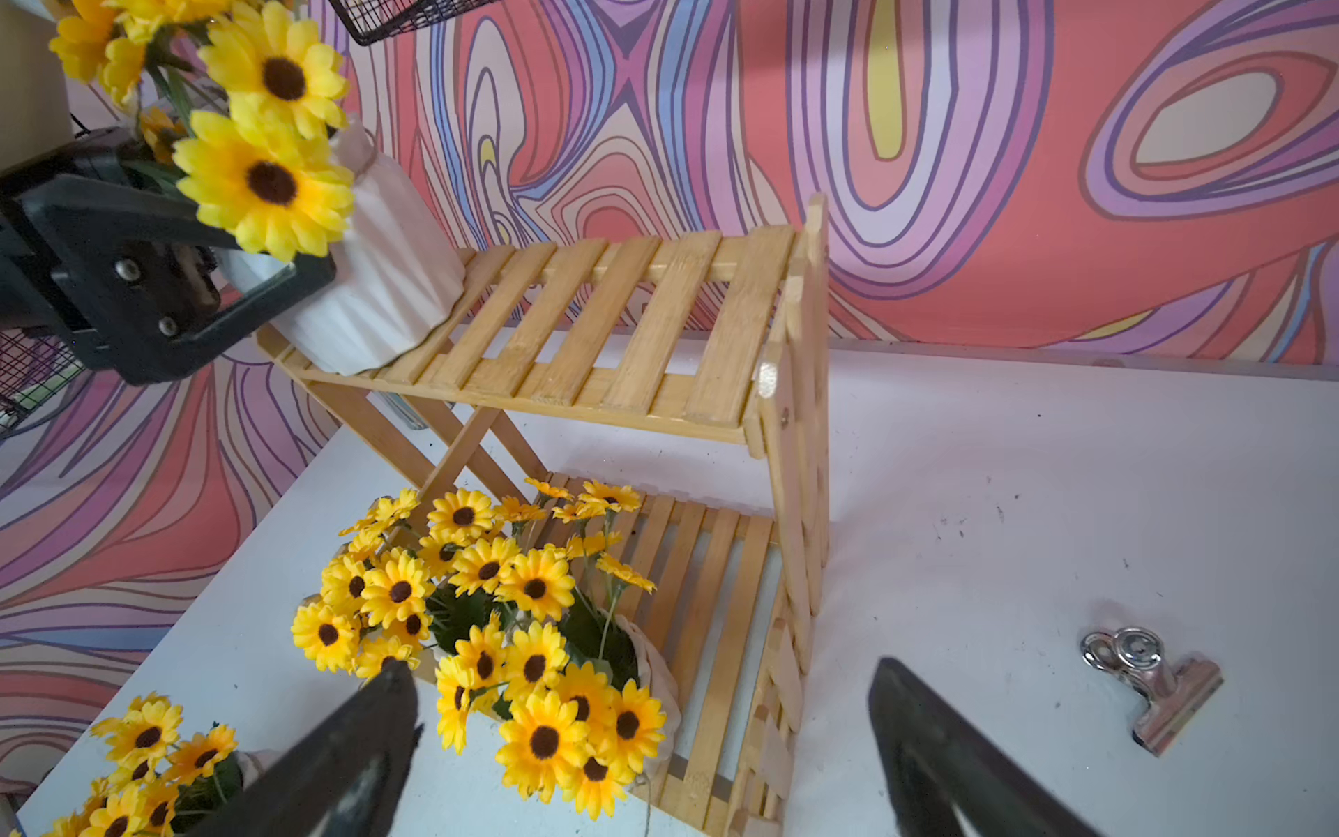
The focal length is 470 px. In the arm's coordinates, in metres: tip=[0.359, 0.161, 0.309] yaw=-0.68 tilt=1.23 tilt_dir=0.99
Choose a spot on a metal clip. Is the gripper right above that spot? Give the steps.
Metal clip: pixel (1127, 655)
Spot straight below the gripper: (741, 792)
Gap right in the image ≈ 0.234 m
Gap up in the image ≈ 0.073 m
Image right, in the arm's axes = (cos(yaw), sin(yaw)) = (cos(-0.68), sin(-0.68)) = (0.778, -0.629)
Image up, in the arm's axes = (-sin(yaw), cos(yaw)) = (0.629, 0.778)
Move = gap right × image right + gap up × image up = 0.234 × (0.778, -0.629) + 0.073 × (0.629, 0.778) = (0.228, -0.090) m
Goal = tip + move = (0.359, 0.161) + (0.228, -0.090) = (0.587, 0.071) m
Length of the move = √(0.228² + (-0.090)²) = 0.245 m
Lined up (within 0.02 m)? 0.245 ≥ 0.02, so no
